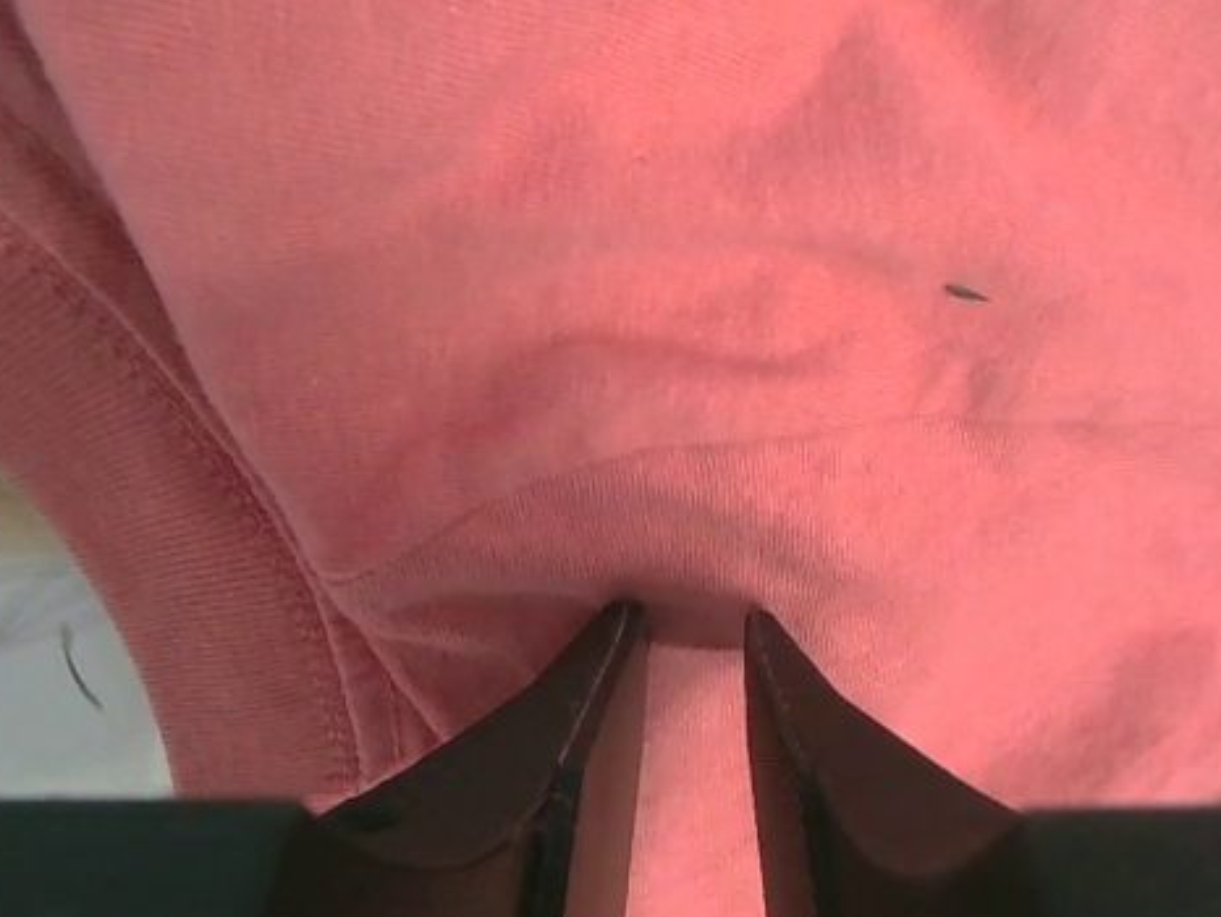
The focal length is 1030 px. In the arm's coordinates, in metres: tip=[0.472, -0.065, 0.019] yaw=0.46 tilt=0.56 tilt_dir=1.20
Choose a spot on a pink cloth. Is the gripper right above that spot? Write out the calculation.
Pink cloth: pixel (433, 260)
Where the gripper would land: (685, 628)
Error right in the image ~ -0.028 m
Error up in the image ~ 0.055 m
Image right, in the arm's axes = (cos(yaw), sin(yaw)) = (cos(0.46), sin(0.46)) = (0.896, 0.444)
Image up, in the arm's axes = (-sin(yaw), cos(yaw)) = (-0.444, 0.896)
Move = error right * image right + error up * image up = -0.028 * (0.896, 0.444) + 0.055 * (-0.444, 0.896) = (-0.050, 0.037) m
Goal = tip + move = (0.472, -0.065) + (-0.050, 0.037) = (0.422, -0.028) m
Distance to move = sqrt((-0.050)**2 + 0.037**2) = 0.062 m
Lined up (within 0.02 m)? 0.062 >= 0.02, so no
